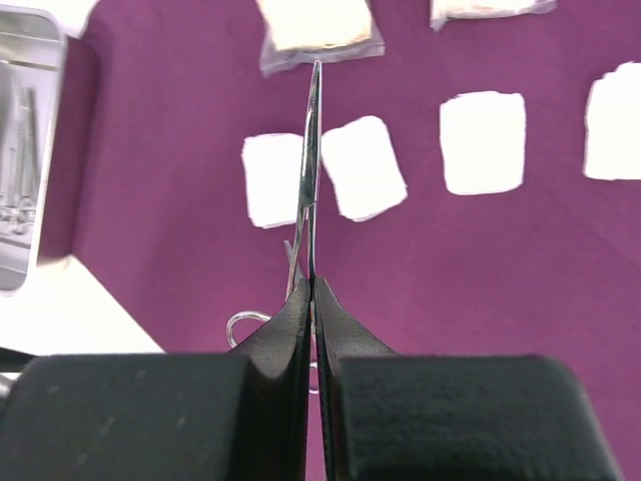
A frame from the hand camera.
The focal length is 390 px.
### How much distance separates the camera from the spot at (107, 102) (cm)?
Roughly 34.9 centimetres.

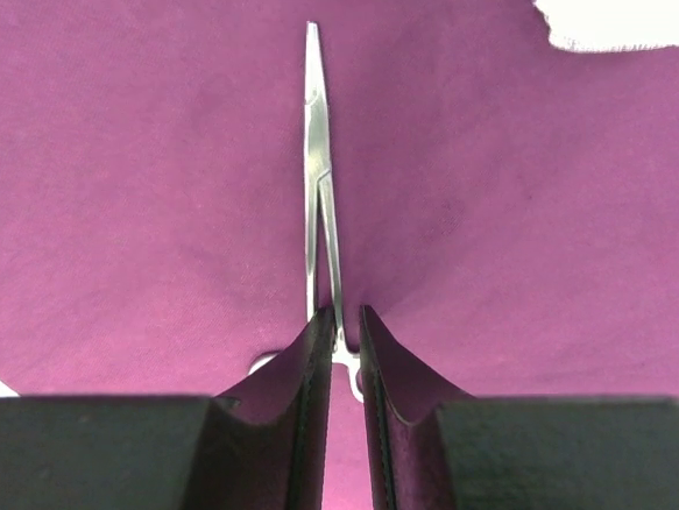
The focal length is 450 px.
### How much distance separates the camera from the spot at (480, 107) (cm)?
Roughly 11.5 centimetres.

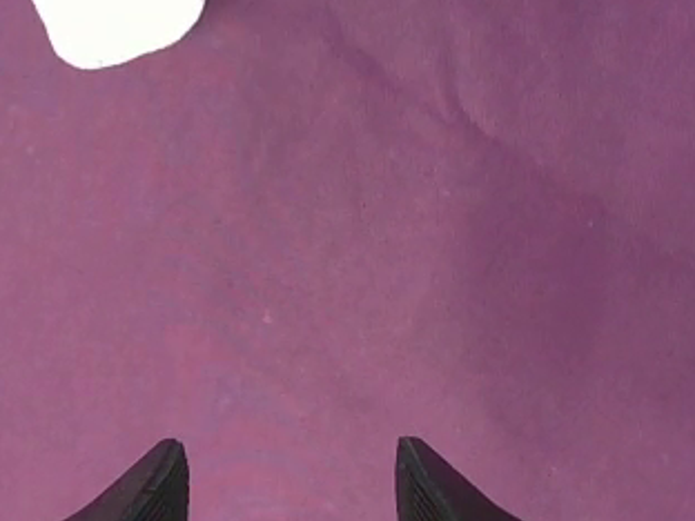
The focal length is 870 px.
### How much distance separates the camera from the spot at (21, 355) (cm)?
Roughly 24.9 centimetres.

